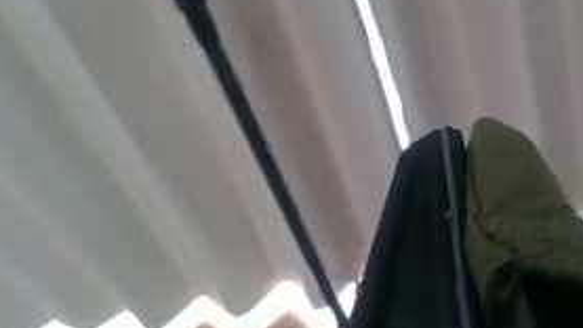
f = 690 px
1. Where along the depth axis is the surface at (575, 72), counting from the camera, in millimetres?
1016 millimetres, roughly.
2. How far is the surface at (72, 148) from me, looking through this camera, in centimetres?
Roughly 118.6 centimetres from the viewpoint.
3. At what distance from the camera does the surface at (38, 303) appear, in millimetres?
Its depth is about 1455 millimetres.
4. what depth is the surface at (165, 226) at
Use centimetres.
Around 128.9 centimetres.
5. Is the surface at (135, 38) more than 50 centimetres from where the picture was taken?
Yes.
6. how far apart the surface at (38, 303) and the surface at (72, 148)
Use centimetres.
Best guess: 42.8 centimetres.
